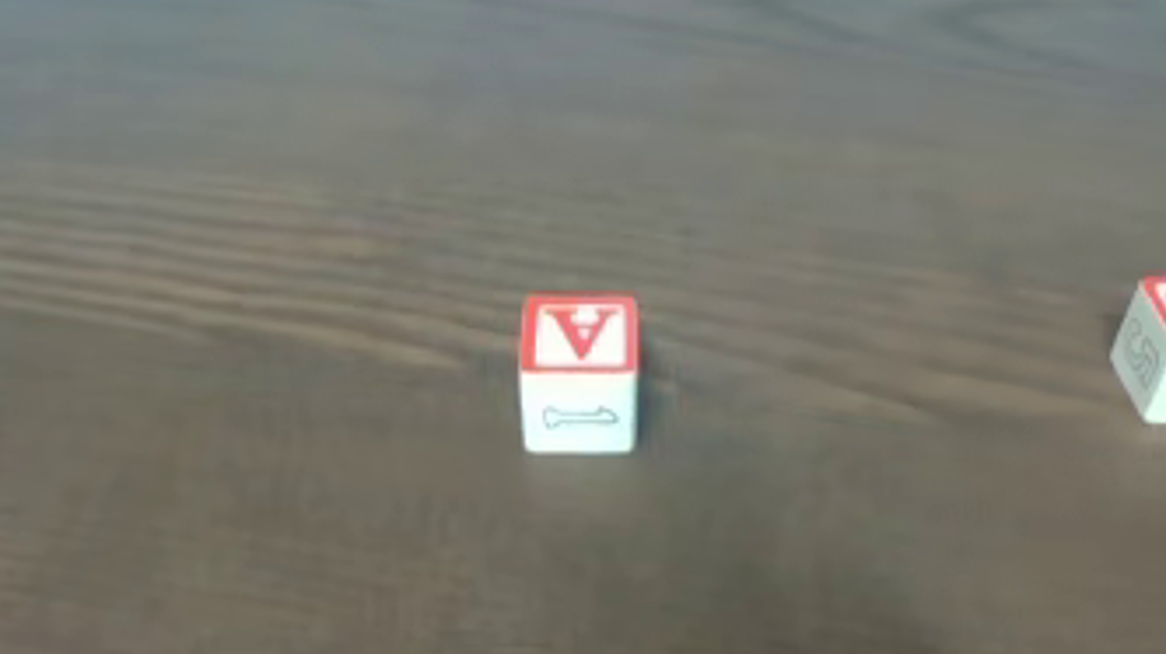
Query: Longest visible extent of the cube located at (575, 330)?
Result: Looks like 4.2 cm.
Query: What's the range from the camera to the cube located at (575, 330)?
Result: I'd say 29.8 cm.
Query: Determine the physical width of the cube located at (575, 330).
Result: It measures about 2.8 cm.
